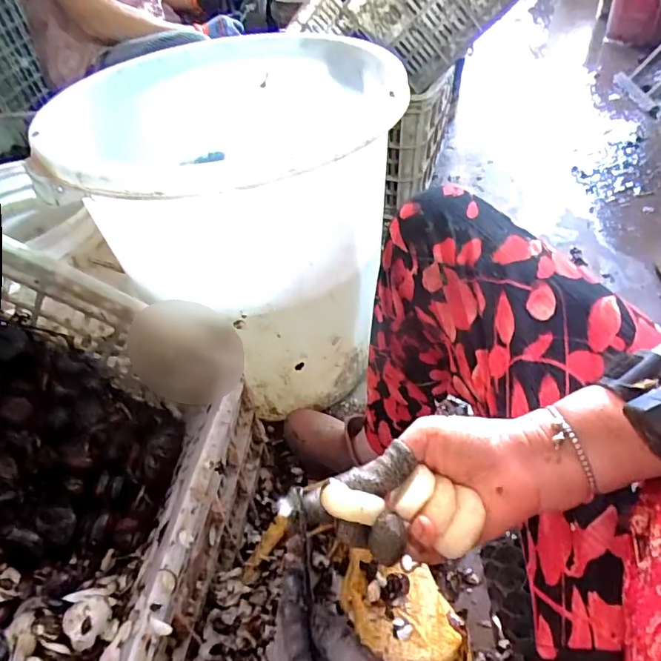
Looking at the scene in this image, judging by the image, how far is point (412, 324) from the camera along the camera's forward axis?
518 millimetres

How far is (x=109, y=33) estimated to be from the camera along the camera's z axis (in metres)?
1.195

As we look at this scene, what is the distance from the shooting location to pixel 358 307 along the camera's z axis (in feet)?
2.469

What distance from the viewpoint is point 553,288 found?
16.23 inches

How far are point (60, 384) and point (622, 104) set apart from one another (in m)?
2.009

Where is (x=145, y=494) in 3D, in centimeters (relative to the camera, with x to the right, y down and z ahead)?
(-19.0, 16.9, 51.6)

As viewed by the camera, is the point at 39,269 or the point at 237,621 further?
the point at 237,621

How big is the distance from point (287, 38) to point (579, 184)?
0.962 m

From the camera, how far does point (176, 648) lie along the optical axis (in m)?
0.481

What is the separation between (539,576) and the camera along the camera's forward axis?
0.320m

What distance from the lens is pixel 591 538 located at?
0.322 metres

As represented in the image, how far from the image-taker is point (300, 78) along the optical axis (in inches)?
31.76

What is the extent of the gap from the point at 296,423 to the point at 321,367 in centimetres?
11.1

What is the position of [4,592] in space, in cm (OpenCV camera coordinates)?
(-27.4, 22.0, 42.2)

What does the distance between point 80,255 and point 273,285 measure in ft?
1.029

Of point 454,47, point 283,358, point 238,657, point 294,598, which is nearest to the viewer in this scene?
point 294,598

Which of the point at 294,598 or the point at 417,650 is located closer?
the point at 294,598

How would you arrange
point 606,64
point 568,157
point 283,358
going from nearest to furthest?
point 283,358
point 568,157
point 606,64

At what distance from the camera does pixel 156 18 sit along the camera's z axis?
1182 mm

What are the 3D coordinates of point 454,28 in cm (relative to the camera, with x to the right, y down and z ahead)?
(25.4, -61.9, 102.7)

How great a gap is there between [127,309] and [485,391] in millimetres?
361

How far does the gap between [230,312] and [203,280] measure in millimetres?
66

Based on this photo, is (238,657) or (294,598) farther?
(238,657)
